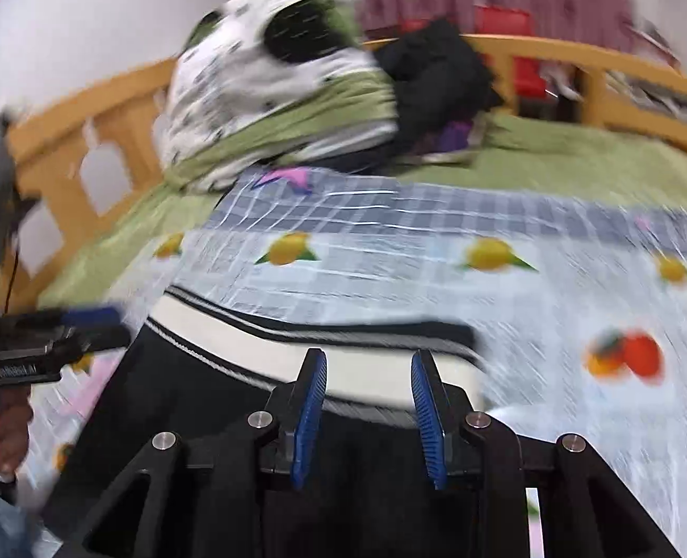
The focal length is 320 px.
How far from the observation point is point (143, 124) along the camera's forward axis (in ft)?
2.31

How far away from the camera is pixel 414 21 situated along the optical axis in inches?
61.02

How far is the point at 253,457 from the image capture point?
0.209 ft

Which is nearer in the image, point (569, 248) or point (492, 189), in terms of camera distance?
point (569, 248)

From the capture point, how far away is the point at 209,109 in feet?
1.92

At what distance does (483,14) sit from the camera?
50.21 inches

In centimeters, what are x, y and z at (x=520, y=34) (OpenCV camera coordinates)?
(97.7, -141.2, 124.6)

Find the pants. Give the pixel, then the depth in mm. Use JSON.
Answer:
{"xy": [194, 422], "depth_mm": 207}

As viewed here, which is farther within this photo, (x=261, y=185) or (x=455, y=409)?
(x=261, y=185)

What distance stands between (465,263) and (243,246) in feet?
0.96

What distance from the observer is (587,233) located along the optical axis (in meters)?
0.32

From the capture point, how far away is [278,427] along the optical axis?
0.248ft

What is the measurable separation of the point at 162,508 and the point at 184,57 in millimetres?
915

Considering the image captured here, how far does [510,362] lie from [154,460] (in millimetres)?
252

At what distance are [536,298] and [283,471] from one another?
284 millimetres

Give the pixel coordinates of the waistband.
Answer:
(278, 339)

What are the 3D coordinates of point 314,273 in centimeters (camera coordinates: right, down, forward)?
(-3.3, -0.6, 36.3)

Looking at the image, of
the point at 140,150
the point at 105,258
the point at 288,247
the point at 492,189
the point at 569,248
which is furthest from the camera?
the point at 140,150

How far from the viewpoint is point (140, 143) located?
2.353ft

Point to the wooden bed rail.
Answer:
(624, 71)
